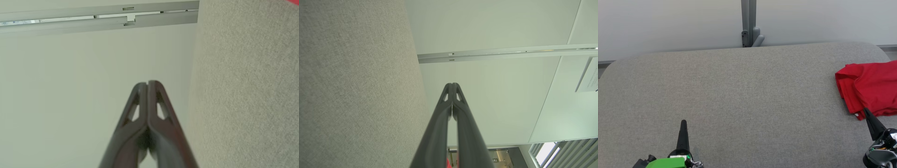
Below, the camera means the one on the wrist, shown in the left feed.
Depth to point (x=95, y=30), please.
Its depth is about 76.4 cm.
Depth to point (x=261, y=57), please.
Its depth is about 22.7 cm.
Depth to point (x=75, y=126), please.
Its depth is about 102.5 cm.
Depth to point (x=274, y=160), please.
Its depth is about 22.7 cm.
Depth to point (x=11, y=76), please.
Its depth is about 82.5 cm.
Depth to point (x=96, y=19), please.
Its depth is about 73.7 cm.
